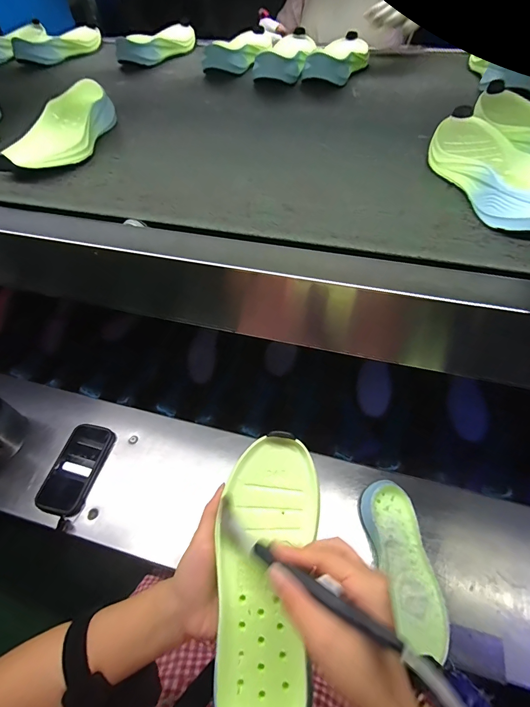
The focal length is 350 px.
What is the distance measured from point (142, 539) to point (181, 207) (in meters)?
0.522

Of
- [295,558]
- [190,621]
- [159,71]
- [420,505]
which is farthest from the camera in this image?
[159,71]

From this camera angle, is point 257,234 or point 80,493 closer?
point 257,234

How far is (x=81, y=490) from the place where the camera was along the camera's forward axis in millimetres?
604

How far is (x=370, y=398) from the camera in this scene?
742 millimetres

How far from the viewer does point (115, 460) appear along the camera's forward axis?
2.137ft

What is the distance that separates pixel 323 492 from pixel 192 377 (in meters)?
0.390

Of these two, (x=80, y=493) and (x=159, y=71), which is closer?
(x=80, y=493)

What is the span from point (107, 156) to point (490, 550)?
0.814m

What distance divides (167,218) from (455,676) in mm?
644

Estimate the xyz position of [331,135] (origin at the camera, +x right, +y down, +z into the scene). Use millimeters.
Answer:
(97, -315, 500)

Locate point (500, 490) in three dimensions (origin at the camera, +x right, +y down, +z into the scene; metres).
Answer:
(0.438, 0.254, 0.641)

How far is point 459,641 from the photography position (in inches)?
18.38

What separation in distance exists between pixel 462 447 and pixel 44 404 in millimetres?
867

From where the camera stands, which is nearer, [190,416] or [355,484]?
[355,484]

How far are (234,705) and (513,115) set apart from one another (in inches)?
28.47

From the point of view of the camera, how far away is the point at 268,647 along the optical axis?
11.37 inches

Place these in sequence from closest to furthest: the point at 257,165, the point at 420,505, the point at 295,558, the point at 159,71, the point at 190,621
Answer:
the point at 295,558 < the point at 190,621 < the point at 257,165 < the point at 420,505 < the point at 159,71

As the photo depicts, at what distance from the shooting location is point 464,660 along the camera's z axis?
1.487ft

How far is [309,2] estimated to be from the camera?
1046 millimetres

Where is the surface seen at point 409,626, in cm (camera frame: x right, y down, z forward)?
(19.3, 36.3, 46.0)

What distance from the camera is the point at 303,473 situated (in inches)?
12.84

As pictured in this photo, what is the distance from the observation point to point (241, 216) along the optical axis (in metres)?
0.373
